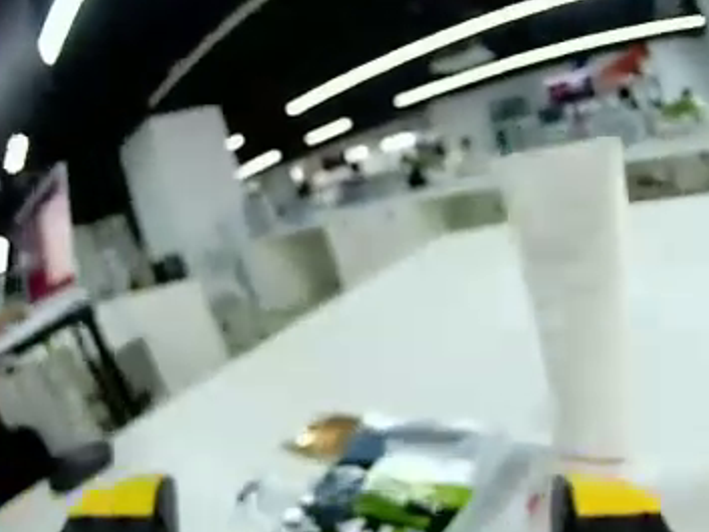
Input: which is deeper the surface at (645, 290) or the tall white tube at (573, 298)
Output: I'd go with the surface at (645, 290).
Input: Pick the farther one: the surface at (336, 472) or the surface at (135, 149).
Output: I'd go with the surface at (135, 149).
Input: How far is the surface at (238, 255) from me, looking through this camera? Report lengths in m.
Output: It's roughly 3.60 m from the lens.
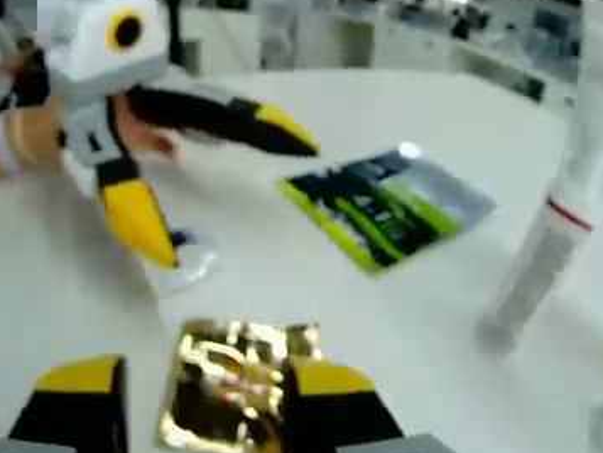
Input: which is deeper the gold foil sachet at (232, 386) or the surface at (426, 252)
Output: I'd go with the surface at (426, 252).
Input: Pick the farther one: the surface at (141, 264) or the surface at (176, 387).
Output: I'd go with the surface at (141, 264).
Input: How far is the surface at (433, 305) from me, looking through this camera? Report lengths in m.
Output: It's roughly 0.20 m from the lens.
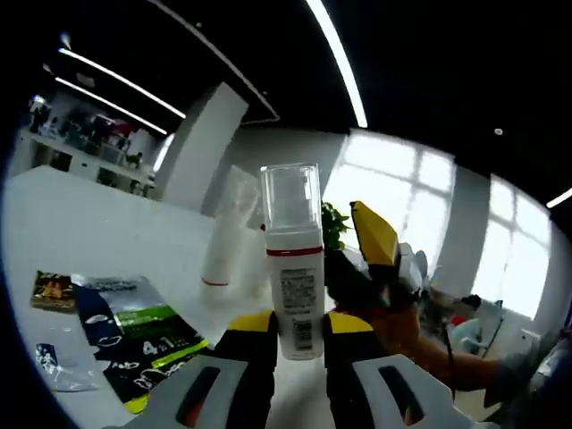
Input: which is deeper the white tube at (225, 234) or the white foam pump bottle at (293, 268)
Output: I'd go with the white tube.
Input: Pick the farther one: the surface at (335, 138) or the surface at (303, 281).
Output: I'd go with the surface at (335, 138).
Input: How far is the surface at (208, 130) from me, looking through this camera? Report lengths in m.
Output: It's roughly 2.35 m from the lens.
